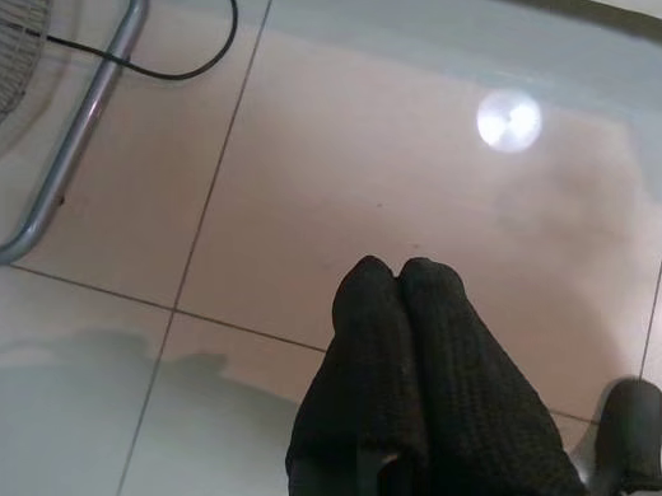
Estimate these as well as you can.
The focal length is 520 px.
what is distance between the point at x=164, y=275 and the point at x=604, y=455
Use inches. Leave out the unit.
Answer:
22.0
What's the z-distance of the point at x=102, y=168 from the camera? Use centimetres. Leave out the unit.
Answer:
66.0
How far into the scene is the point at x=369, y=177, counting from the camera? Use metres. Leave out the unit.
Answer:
0.640
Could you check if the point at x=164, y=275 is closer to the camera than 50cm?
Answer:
no
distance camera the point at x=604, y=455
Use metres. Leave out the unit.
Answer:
0.564
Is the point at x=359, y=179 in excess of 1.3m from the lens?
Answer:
no
